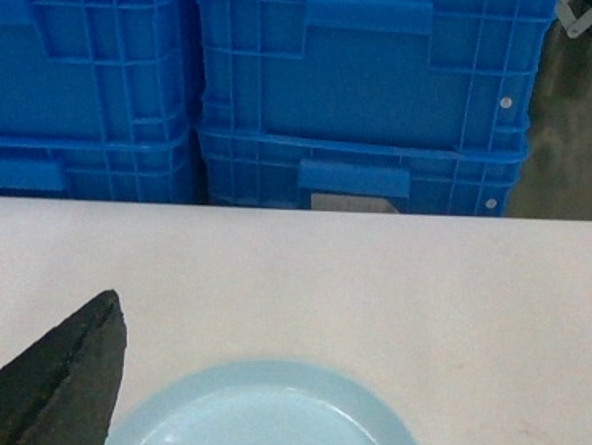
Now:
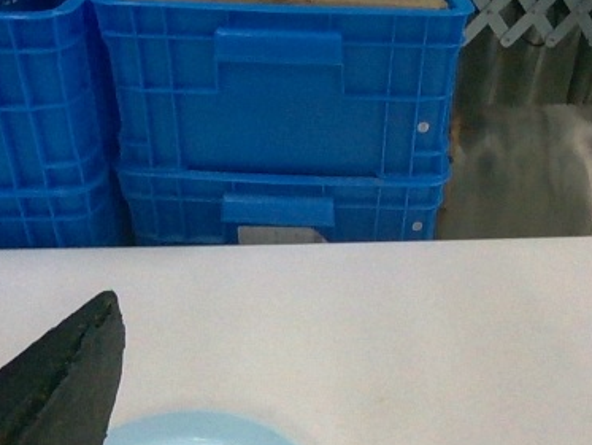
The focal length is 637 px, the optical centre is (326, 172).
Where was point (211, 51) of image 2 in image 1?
[301, 15]
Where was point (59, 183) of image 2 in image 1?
[145, 139]
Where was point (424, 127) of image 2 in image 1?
[507, 103]
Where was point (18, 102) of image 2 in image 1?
[112, 56]
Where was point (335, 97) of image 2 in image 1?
[420, 68]
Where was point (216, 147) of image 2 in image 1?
[297, 112]
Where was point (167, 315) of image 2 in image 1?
[246, 271]
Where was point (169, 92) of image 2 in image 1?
[255, 55]
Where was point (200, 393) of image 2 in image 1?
[281, 346]
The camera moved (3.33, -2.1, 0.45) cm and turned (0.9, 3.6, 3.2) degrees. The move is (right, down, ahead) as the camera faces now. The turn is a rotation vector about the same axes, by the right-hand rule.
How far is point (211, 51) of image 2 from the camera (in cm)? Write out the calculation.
In image 1: (301, 15)
Lens distortion: small
Without the rotation = (301, 15) rotated by (-0.9, -3.6, -3.2) degrees = (252, 28)
Shift in x = 252 - 211 = 41 px
Pixels from centre = 252 - 326 = -74 px
Depth = (focal length * move right - pixels from centre * move ahead) / shift = (637 * 3.33 - (-74) * 0.45) / 41 = (2121.21 - (-33.3)) / 41 = 2154.51 / 41 = 52.5 cm
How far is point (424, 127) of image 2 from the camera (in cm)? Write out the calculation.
In image 1: (507, 103)
Lens distortion: small
Without the rotation = (507, 103) rotated by (-0.9, -3.6, -3.2) degrees = (460, 105)
Shift in x = 460 - 424 = 36 px
Pixels from centre = 460 - 326 = 134 px
Depth = (focal length * move right - pixels from centre * move ahead) / shift = (637 * 3.33 - 134 * 0.45) / 36 = (2121.21 - 60.3) / 36 = 2060.91 / 36 = 57.2 cm
